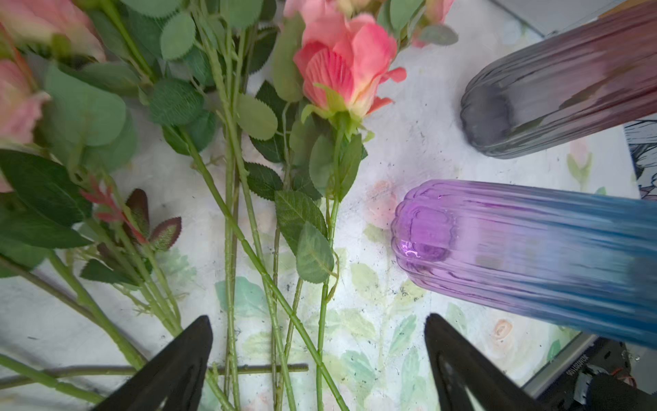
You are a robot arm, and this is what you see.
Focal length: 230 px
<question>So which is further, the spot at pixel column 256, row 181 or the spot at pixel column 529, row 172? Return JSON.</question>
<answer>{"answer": "spot at pixel column 529, row 172"}</answer>
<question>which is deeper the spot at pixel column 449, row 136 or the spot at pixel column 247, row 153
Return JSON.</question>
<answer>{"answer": "spot at pixel column 449, row 136"}</answer>
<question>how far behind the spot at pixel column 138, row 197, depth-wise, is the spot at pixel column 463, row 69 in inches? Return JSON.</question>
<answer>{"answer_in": 4.2}</answer>
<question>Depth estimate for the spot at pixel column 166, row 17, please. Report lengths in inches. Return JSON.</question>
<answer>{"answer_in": 6.3}</answer>
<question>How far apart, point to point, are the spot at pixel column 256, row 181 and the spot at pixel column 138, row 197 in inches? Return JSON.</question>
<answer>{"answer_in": 3.4}</answer>
